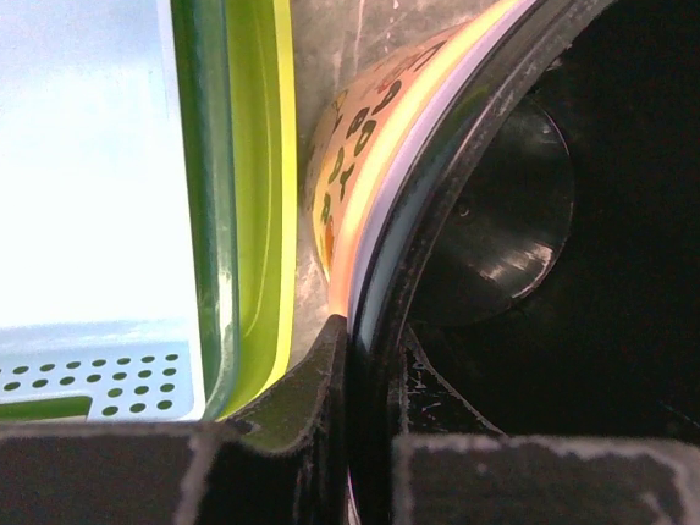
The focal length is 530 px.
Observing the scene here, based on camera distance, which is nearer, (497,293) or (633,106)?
(633,106)

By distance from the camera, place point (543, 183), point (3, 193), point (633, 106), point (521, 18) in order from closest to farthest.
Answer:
point (521, 18) → point (633, 106) → point (543, 183) → point (3, 193)

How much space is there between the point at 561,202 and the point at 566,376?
82 millimetres

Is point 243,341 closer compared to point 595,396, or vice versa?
point 595,396

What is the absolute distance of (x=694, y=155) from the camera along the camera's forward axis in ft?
0.633

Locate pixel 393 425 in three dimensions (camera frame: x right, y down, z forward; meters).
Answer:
(0.007, 0.024, 0.077)

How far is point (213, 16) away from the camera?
26.5 cm

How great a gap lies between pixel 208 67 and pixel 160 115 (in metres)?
0.068

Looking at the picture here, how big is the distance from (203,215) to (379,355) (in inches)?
8.13

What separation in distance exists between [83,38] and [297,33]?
0.130 m

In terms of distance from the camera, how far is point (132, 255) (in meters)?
0.354

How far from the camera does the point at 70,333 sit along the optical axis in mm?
365

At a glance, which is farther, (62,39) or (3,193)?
(3,193)

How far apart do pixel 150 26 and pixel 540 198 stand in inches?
9.19

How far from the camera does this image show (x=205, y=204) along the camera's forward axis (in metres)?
0.287

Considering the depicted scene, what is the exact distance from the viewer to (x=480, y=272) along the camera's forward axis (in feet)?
0.807

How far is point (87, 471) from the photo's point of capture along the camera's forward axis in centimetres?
3.4

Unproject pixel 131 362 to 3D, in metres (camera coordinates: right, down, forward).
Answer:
(-0.140, 0.064, 0.353)

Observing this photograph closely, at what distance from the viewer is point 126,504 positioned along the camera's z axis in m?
0.033

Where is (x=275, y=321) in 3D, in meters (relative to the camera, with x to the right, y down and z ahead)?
(-0.046, 0.038, 0.340)

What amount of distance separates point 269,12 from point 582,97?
0.171m

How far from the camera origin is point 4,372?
34.2cm

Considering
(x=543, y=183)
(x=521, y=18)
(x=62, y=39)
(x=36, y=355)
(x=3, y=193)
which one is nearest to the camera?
(x=521, y=18)
